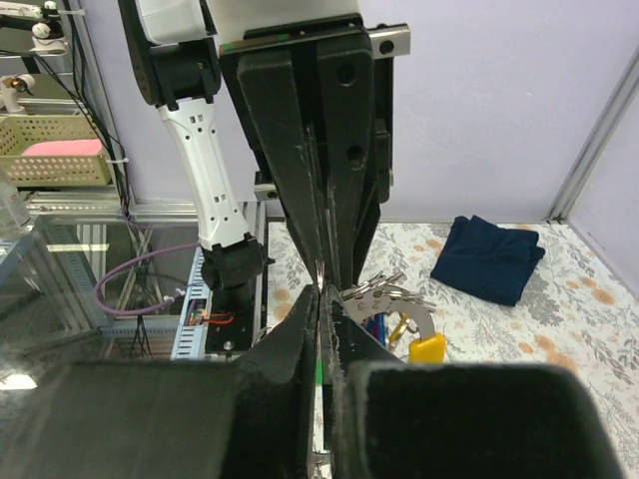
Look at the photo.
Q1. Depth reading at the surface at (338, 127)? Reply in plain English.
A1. Somewhere near 15.6 cm.

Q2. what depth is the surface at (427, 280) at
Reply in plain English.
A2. 74.0 cm or so.

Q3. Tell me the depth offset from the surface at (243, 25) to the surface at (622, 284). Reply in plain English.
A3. Just about 62.3 cm.

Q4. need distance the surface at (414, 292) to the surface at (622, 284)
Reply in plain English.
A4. Looks like 43.5 cm.

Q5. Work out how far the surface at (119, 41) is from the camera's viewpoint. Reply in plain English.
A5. The camera is 65.8 cm from the surface at (119, 41).

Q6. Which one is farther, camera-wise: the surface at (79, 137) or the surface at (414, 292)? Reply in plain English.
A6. The surface at (79, 137) is further.

